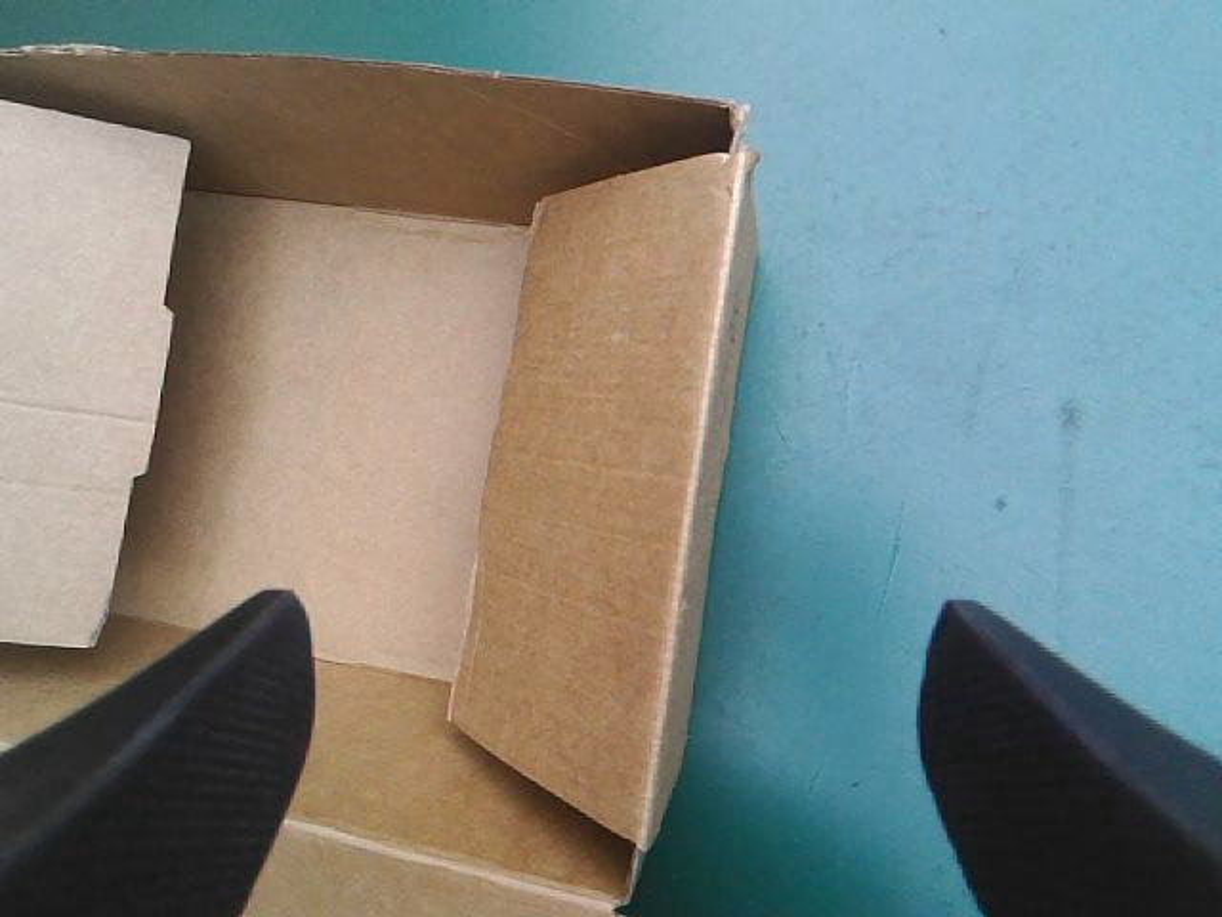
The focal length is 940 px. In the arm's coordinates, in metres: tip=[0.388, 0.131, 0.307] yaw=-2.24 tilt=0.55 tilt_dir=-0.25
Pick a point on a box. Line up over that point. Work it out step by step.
Box: pixel (461, 291)
Where the gripper would land: (756, 588)
Offset right in the image ≈ -0.114 m
Offset up in the image ≈ 0.112 m
Image right, in the arm's axes = (cos(yaw), sin(yaw)) = (cos(-2.24), sin(-2.24)) = (-0.620, -0.784)
Image up, in the arm's axes = (-sin(yaw), cos(yaw)) = (0.784, -0.620)
Move = offset right × image right + offset up × image up = -0.114 × (-0.620, -0.784) + 0.112 × (0.784, -0.620) = (0.158, 0.020) m
New position = tip + move = (0.388, 0.131) + (0.158, 0.020) = (0.546, 0.151) m
Length of the move = √(0.158² + 0.020²) = 0.159 m
Lined up already (within 0.02 m)? 0.159 ≥ 0.02, so no
